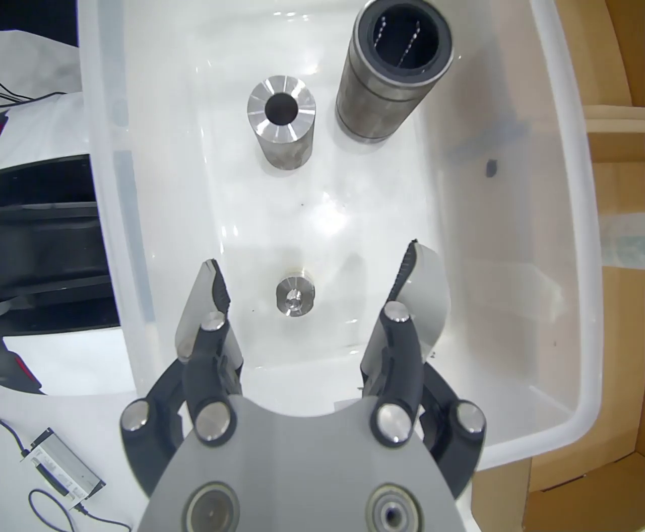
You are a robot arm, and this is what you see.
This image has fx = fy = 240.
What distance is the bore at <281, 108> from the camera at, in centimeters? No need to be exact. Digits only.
14

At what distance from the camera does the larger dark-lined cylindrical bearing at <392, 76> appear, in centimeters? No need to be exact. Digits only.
11

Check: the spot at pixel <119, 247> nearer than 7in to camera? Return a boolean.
true

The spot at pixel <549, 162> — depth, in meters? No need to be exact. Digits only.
0.10

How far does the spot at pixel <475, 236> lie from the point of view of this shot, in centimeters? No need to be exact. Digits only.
15

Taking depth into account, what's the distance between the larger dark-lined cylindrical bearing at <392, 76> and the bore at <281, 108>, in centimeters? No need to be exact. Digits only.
6

